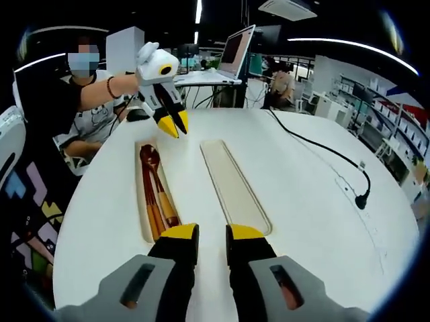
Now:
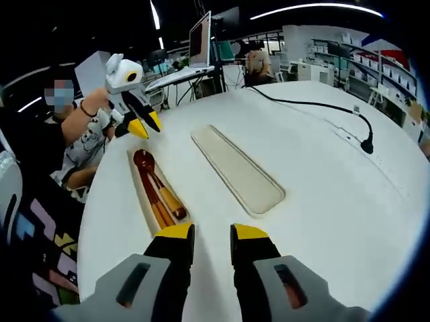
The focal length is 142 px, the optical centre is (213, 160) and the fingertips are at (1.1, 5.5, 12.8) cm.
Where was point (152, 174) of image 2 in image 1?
[154, 174]
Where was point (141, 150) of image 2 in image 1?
[149, 146]
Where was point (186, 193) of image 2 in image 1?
[182, 203]
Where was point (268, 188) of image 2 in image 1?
[258, 218]
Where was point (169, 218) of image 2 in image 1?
[161, 223]
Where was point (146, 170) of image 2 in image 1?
[149, 167]
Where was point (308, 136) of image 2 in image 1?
[309, 179]
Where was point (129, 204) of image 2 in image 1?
[125, 197]
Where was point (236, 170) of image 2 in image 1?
[234, 194]
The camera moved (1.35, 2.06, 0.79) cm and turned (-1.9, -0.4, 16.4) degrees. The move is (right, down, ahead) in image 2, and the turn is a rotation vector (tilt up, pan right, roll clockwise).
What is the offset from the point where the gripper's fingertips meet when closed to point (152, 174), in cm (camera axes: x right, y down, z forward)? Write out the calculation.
In image 1: (154, 174)
Lens distortion: too large to triangulate
Estimated depth ≈ 22.6 cm
Right of the camera ≈ -10.5 cm
Down from the camera ≈ 2.3 cm
From the fingertips = (right, down, depth) − fingertips = (-10.5, 2.3, 22.6) − (1.1, 5.5, 12.8) = (-11.6, -3.2, 9.8) cm
Between the fingers? no
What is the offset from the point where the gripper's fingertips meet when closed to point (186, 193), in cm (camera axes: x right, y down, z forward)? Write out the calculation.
In image 1: (182, 203)
Lens distortion: too large to triangulate
Estimated depth ≈ 19.0 cm
Right of the camera = (x − centre x) × depth ÷ focal length = (186 − 213) × 19.0 ÷ 142 = -3.6 cm
Down from the camera = (y − centre y) × depth ÷ focal length = (193 − 160) × 19.0 ÷ 142 = 4.4 cm
From the fingertips = (right, down, depth) − fingertips = (-3.6, 4.4, 19.0) − (1.1, 5.5, 12.8) = (-4.7, -1.1, 6.2) cm
Between the fingers? no
